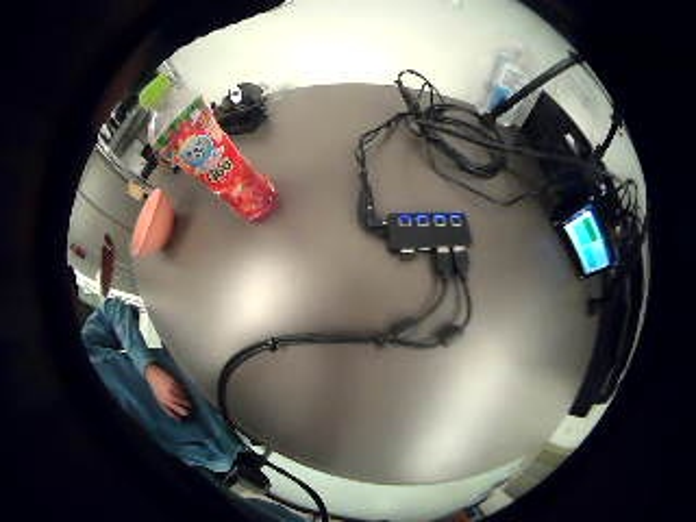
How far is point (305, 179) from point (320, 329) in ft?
0.647

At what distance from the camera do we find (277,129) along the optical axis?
27.1cm

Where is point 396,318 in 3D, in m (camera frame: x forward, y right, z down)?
(0.158, 0.045, 0.069)

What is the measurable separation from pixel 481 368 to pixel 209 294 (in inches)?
13.96

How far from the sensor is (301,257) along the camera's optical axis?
0.183 m

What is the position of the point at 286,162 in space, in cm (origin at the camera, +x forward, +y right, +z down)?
(23.4, -10.9, -14.5)

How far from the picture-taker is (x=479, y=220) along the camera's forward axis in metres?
0.174

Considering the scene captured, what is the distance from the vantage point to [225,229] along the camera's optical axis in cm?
20.7

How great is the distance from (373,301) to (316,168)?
19.7cm

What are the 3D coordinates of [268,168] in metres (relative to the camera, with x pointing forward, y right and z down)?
(0.235, -0.140, -0.138)

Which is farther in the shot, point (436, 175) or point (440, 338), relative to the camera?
point (436, 175)

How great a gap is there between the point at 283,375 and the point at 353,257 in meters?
0.158

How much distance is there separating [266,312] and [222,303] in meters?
0.073

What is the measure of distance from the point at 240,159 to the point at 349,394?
275 mm

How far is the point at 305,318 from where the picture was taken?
0.163 meters

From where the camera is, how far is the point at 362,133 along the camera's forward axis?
0.778 feet

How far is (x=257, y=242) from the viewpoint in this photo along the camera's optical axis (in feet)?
0.642

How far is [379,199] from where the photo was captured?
0.647 feet

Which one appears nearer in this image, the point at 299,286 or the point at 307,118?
the point at 299,286

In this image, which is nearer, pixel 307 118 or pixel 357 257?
pixel 357 257

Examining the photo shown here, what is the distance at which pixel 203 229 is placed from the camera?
21.2 centimetres
